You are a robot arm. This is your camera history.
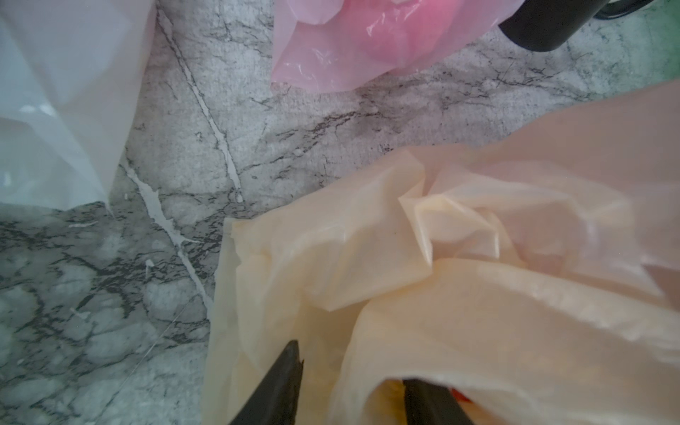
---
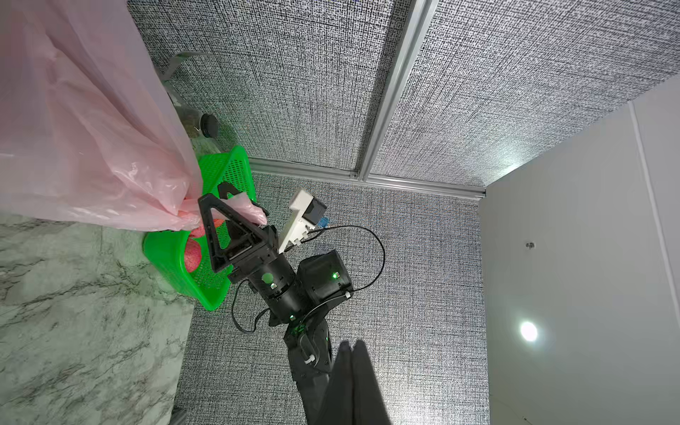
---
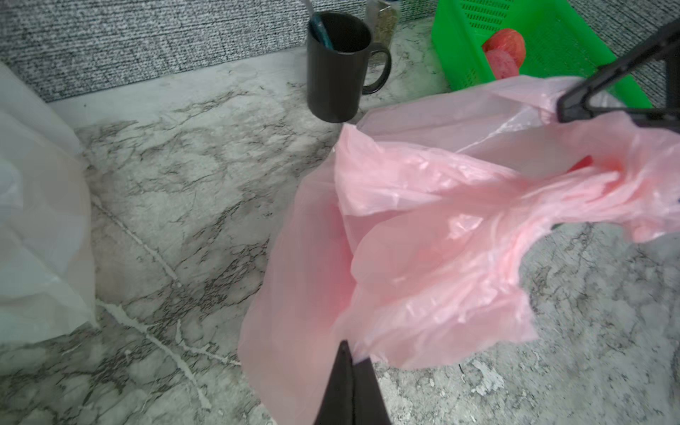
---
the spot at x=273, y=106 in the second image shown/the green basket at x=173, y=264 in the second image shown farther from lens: The spot at x=273, y=106 in the second image shown
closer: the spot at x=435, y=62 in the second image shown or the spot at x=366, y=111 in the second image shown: The spot at x=435, y=62 in the second image shown
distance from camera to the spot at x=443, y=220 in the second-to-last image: 35 inches
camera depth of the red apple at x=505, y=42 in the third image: 15 inches
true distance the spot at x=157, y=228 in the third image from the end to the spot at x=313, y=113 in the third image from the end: 5 inches
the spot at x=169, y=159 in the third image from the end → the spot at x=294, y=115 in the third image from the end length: 3 inches
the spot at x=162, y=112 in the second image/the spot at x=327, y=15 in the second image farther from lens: The spot at x=327, y=15 in the second image
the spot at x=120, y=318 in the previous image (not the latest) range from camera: 17 inches
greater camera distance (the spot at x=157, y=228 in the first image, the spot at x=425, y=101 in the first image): The spot at x=425, y=101 in the first image
